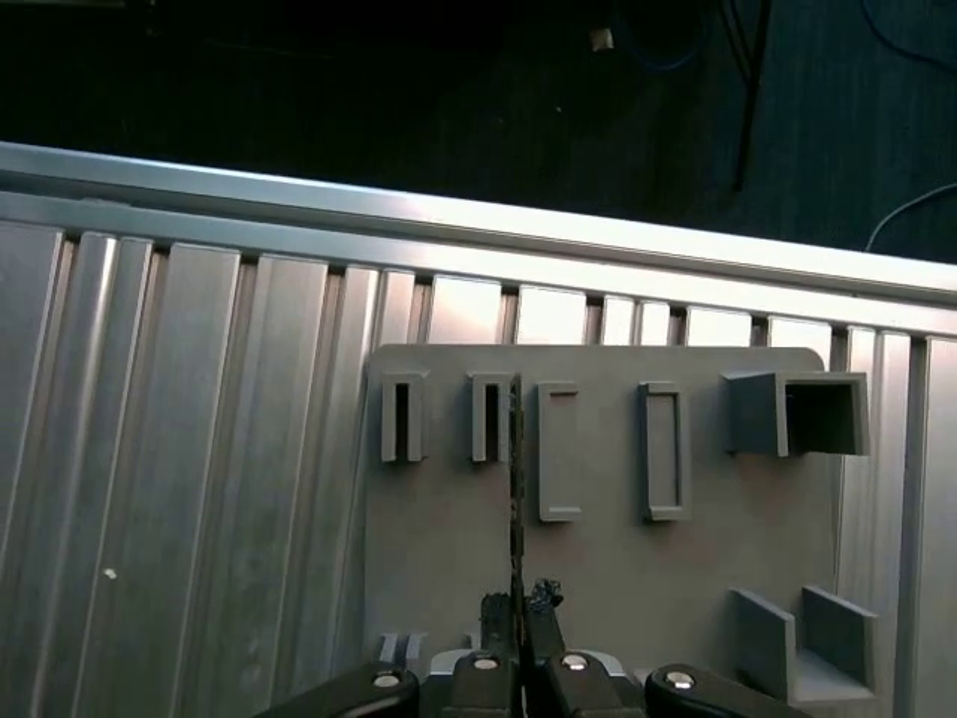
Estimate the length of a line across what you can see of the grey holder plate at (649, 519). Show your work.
Real size ≈ 20.7 cm
Edge pixels: (366, 506), (831, 512)
Size in pixels = √((831 − 366)² + (512 − 506)²) = 465 px
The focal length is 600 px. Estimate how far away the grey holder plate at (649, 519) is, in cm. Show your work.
Depth = focal length × real size ÷ size in pixels = 600 × 20.7 ÷ 465 = 26.7 cm
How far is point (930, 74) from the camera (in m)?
1.19
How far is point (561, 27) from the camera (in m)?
1.14
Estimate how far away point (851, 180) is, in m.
1.15
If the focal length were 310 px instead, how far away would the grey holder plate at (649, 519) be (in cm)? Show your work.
Depth = focal length × real size ÷ size in pixels = 310 × 20.7 ÷ 465 = 13.8 cm
